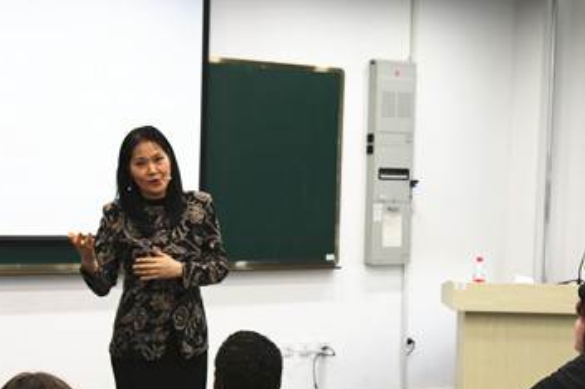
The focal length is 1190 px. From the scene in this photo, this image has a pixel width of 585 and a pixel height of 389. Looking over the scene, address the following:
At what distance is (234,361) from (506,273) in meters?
5.92

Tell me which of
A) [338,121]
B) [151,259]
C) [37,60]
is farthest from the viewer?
[338,121]

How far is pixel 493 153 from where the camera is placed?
8777 mm

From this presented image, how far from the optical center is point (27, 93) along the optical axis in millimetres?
6615

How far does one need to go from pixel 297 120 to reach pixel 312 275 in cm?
102

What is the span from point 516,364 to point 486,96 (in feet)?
7.99

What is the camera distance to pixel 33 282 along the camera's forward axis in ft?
22.0

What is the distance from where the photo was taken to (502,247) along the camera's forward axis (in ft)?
29.1

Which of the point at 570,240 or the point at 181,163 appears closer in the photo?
the point at 181,163

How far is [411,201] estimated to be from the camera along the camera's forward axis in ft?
27.0

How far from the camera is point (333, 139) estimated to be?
309 inches

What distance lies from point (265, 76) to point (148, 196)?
2855 millimetres

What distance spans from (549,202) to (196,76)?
2892 millimetres

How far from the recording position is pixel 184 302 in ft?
15.6

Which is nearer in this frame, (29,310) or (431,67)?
(29,310)

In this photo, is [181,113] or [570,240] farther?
[570,240]

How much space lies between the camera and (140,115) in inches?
275

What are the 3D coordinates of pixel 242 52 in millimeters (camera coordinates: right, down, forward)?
(-314, -889, 7516)

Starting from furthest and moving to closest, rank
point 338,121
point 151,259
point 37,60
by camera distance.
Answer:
point 338,121 → point 37,60 → point 151,259

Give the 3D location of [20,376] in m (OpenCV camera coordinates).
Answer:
(-0.56, 0.37, 2.39)

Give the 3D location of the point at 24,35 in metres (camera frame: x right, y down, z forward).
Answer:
(-1.49, -0.88, 6.59)

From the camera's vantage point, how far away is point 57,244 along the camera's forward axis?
22.1ft

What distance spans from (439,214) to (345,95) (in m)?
1.18
